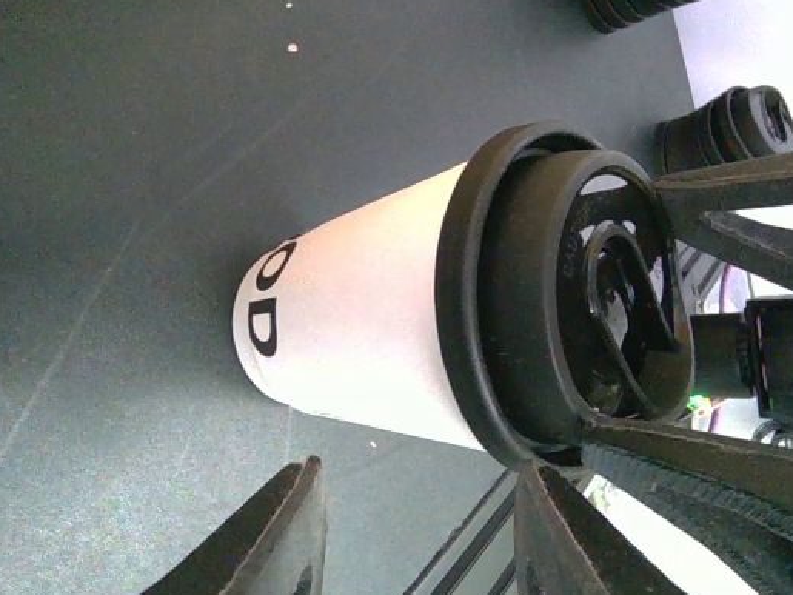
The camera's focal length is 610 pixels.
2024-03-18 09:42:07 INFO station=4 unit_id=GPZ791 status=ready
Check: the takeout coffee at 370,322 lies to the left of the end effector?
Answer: yes
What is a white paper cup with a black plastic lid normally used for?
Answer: It is normally used for holding hot drinks to take away.
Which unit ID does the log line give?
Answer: The unit ID in the log line is GPZ791.
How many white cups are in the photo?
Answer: There is one white cup.
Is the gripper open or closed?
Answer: It is open.
